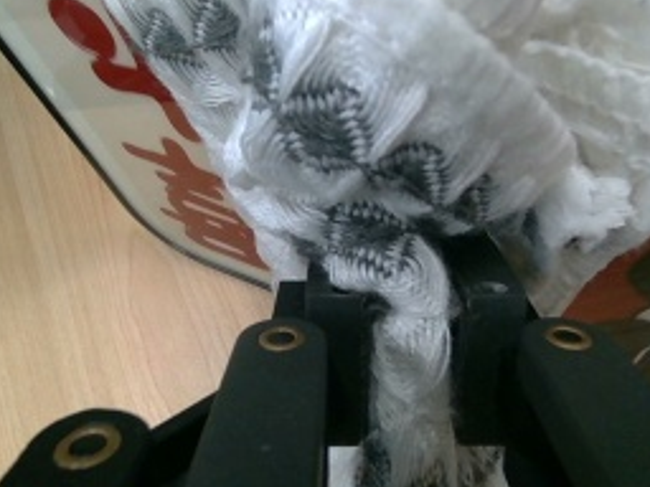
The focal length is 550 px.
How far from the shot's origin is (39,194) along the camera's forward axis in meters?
0.255

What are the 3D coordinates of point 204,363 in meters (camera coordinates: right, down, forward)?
(-0.043, 0.043, 0.201)

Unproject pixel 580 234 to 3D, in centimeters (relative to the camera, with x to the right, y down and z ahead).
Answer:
(3.7, -0.1, 7.9)

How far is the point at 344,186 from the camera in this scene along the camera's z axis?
0.253ft

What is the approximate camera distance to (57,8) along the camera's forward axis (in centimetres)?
11.4

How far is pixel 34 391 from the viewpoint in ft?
0.735

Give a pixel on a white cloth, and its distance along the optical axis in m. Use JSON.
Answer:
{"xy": [420, 110], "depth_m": 0.069}

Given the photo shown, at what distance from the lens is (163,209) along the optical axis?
0.179m

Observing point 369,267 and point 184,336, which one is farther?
point 184,336

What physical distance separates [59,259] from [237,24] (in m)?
0.199

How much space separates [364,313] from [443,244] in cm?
1.6

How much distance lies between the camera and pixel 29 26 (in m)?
0.124

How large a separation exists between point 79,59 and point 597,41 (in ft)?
0.355

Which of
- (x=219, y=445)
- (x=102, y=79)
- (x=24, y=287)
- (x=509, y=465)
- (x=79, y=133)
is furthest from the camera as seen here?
(x=24, y=287)

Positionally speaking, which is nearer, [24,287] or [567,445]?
[567,445]

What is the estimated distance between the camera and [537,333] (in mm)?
71

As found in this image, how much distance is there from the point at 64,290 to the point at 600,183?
21.7 centimetres

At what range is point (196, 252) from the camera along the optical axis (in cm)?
20.3
